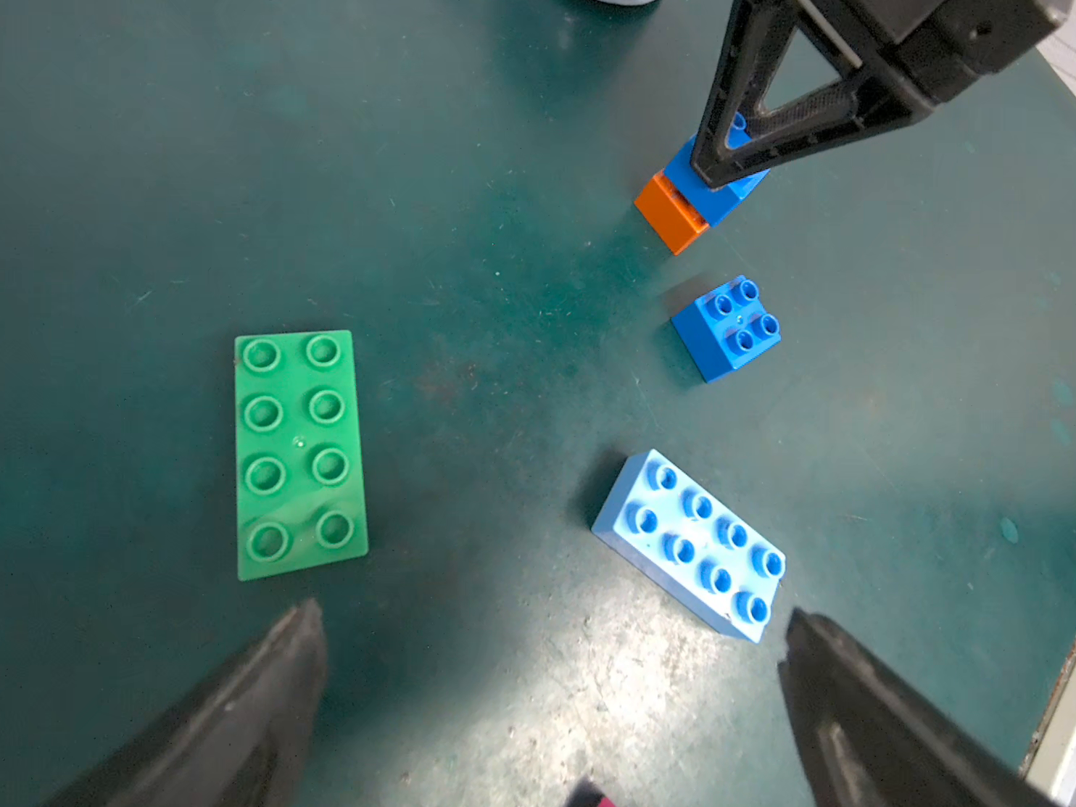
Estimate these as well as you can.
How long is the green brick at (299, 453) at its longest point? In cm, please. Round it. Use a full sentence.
In real life, the green brick at (299, 453) is about 6 cm long.
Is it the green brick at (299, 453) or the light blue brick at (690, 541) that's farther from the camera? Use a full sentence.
Out of the green brick at (299, 453) and the light blue brick at (690, 541), the one further from the camera is the light blue brick.
